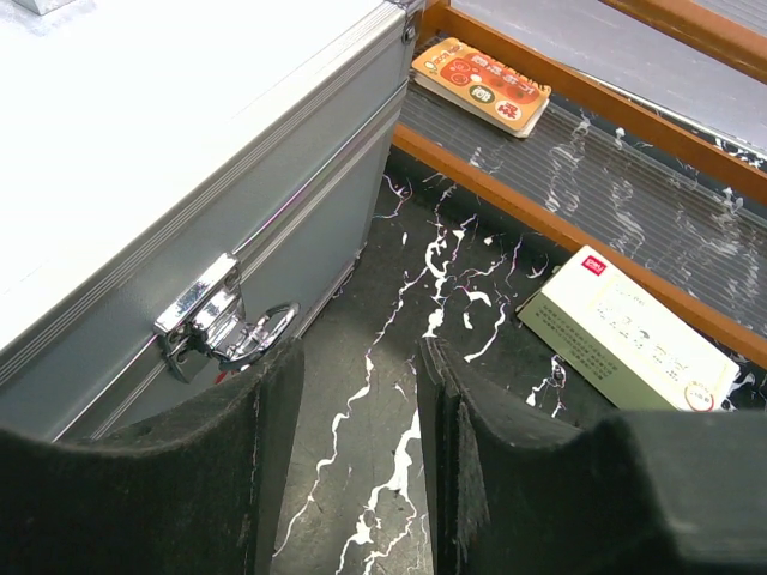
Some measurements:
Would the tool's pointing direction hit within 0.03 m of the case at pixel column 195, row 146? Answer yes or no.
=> no
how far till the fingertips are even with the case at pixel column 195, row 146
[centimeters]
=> 1.3 cm along the approach axis.
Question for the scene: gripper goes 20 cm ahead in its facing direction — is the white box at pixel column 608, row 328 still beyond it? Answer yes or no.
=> no
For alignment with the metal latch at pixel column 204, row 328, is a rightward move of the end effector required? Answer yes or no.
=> no
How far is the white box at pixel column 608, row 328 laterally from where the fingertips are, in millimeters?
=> Maybe 134 mm to the right.
